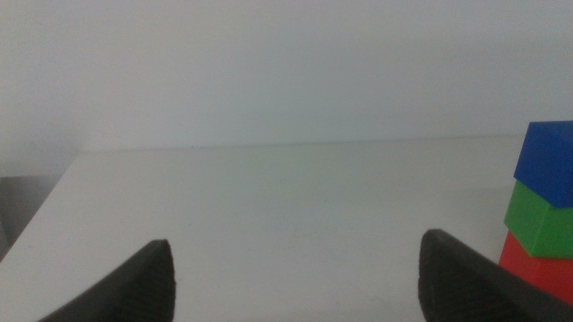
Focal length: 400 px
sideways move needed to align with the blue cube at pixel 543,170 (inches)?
right 7.8 in
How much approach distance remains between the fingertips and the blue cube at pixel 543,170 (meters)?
0.194 m
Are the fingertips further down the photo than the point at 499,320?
no
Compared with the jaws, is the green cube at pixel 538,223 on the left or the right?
right
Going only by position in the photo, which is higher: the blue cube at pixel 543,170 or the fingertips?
the blue cube at pixel 543,170
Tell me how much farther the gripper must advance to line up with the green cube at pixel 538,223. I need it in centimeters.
17.9 cm
